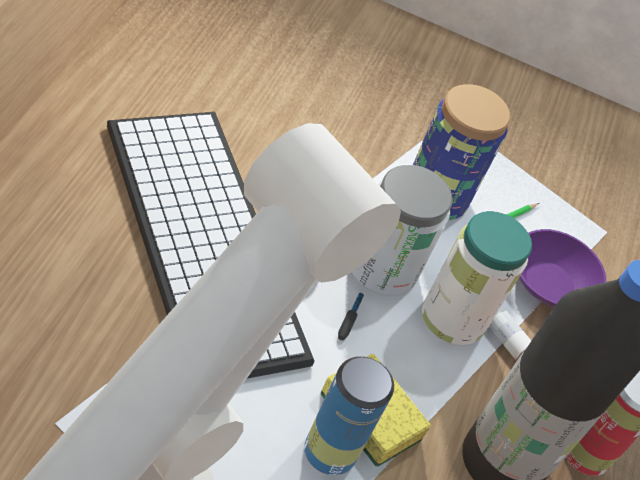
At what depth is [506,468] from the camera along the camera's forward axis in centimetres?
100.8

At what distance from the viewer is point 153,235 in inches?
44.46

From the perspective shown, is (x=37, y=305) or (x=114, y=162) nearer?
(x=37, y=305)

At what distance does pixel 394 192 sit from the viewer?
108.6cm

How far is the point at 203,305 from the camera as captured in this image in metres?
0.69

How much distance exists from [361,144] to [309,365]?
34.4 cm

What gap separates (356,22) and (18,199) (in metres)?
0.56

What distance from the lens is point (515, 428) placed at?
96.9 centimetres

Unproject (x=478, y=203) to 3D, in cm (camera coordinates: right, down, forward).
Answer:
(19.3, -4.4, 129.6)

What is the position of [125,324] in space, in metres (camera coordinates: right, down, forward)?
(-0.195, 0.085, 1.069)

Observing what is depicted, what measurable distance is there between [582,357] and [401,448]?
23.7cm

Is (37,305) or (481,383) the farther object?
(481,383)

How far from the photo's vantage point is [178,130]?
1231 mm

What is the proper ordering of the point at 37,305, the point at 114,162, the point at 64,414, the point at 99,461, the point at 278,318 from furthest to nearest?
the point at 114,162 → the point at 37,305 → the point at 64,414 → the point at 278,318 → the point at 99,461

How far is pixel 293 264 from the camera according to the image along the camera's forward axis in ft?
2.31

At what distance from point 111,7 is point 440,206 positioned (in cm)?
52.7

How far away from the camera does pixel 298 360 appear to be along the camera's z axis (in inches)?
42.21
